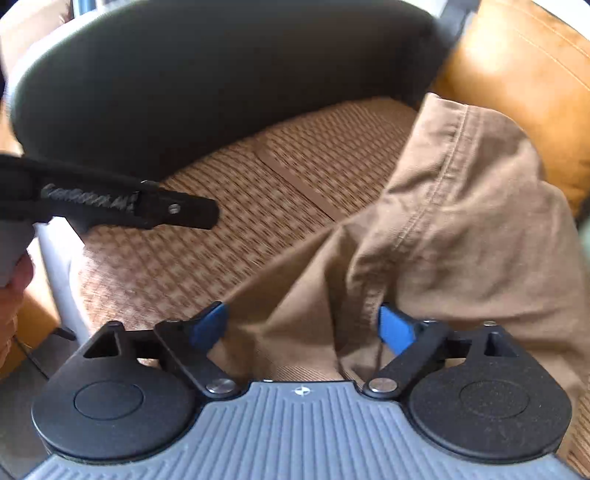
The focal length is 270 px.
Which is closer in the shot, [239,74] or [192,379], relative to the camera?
[192,379]

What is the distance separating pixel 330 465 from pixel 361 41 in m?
0.537

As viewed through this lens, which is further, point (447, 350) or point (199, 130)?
point (199, 130)

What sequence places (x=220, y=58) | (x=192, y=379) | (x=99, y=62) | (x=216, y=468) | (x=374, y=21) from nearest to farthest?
1. (x=216, y=468)
2. (x=192, y=379)
3. (x=99, y=62)
4. (x=220, y=58)
5. (x=374, y=21)

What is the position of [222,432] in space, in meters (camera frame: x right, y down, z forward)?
(-0.016, 0.037, 0.044)

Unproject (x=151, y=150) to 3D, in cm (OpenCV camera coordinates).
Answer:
(-18.0, -11.4, 28.1)

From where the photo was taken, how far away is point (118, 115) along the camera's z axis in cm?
22.7

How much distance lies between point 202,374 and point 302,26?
0.427 meters

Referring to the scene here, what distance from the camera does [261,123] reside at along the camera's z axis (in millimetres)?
364

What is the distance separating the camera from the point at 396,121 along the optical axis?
17.31 inches

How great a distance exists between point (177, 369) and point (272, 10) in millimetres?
401

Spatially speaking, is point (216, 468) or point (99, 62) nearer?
point (216, 468)

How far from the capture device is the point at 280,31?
0.293 meters

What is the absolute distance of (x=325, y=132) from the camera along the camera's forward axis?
1.212 ft

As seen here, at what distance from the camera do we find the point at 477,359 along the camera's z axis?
61 mm

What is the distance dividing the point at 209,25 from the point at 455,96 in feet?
1.476

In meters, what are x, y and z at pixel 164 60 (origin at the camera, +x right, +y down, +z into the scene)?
(-0.152, -0.206, 0.226)

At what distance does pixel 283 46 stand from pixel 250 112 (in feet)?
0.359

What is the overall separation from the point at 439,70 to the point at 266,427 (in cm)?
63.4

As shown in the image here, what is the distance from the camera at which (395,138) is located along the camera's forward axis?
395 millimetres

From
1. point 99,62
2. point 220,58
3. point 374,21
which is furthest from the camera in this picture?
point 374,21

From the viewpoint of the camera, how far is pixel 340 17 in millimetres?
326

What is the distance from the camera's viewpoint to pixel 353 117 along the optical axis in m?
0.414
